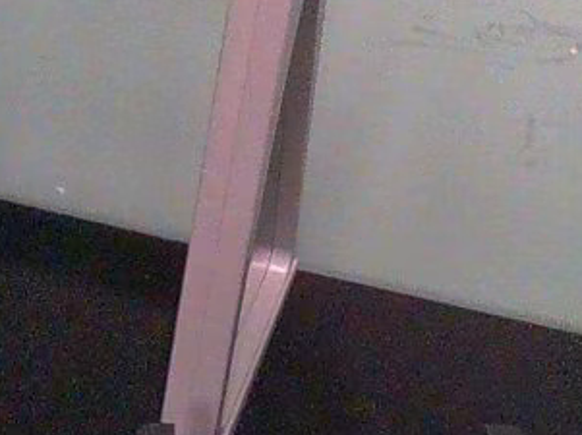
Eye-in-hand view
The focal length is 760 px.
(1) Seen from the camera, which is farther off, point (403, 393) or point (323, 2)?
Solution: Point (403, 393).
(2) Point (424, 426) or point (74, 89): which one is nearer the camera?
Solution: Point (424, 426).
(3) Could you check if point (203, 89) is closer to the camera than 0.18 meters? Yes or no?
Solution: No.
(4) What is the distance between the camera and point (128, 213)?
Solution: Approx. 0.458 meters.
(5) distance from camera to point (379, 157)?
Solution: Approx. 0.409 meters.
(6) What's the length of the vector from point (323, 2) to point (203, 89)?
Solution: Approx. 0.133 meters.
